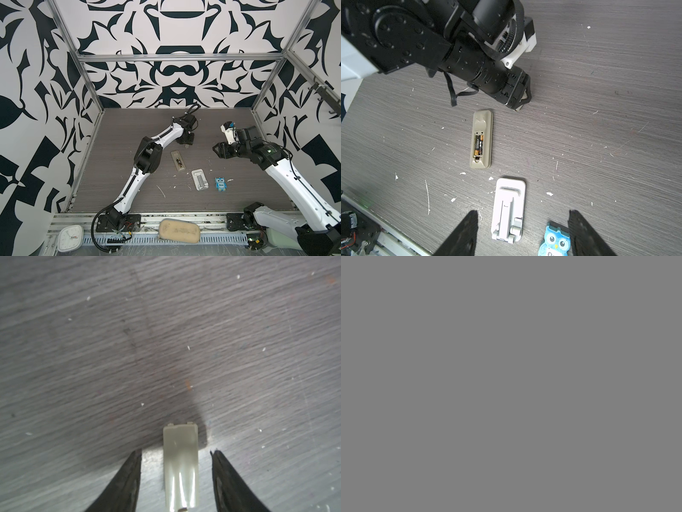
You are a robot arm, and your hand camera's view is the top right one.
Quick one: depth of the stand @ [508, 200]? In mm, please. Answer: 300 millimeters
Would you mind estimating how wide the stand @ [508, 200] is? In mm, please. Answer: 67 millimeters
